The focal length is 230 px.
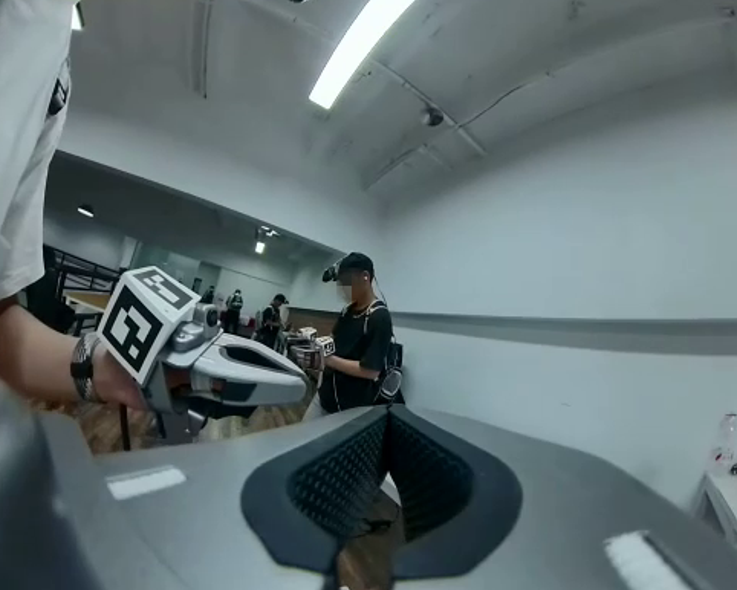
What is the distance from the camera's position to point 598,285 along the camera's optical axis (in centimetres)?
91.5

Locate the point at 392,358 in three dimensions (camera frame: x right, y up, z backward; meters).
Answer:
(0.211, -0.581, -2.052)

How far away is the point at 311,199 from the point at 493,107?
2284mm

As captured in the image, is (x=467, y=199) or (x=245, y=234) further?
(x=245, y=234)

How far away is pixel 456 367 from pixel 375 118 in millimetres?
2643

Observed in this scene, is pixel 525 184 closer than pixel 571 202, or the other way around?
pixel 571 202

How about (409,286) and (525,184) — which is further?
(409,286)

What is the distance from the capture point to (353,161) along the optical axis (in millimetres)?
2950

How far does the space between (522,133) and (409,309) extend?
2037 mm

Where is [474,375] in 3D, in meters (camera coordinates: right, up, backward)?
(0.820, -0.633, -1.629)

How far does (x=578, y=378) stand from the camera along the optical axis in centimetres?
99.1

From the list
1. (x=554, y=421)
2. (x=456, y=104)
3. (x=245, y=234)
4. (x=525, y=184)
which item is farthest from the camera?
(x=245, y=234)

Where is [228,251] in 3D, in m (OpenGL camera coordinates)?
(-3.665, 1.124, -5.579)

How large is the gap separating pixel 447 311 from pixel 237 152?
2.956m

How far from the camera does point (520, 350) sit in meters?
1.367

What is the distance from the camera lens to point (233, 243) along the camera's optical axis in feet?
18.429

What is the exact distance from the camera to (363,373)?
1.163 m

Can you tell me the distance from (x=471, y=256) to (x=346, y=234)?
1.819 metres

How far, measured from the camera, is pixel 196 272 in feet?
17.588

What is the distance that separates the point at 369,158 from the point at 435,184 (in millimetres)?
968

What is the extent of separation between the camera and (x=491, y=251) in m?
1.634

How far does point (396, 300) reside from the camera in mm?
2547

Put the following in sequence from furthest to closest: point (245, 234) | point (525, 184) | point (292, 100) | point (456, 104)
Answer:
point (245, 234) → point (292, 100) → point (456, 104) → point (525, 184)
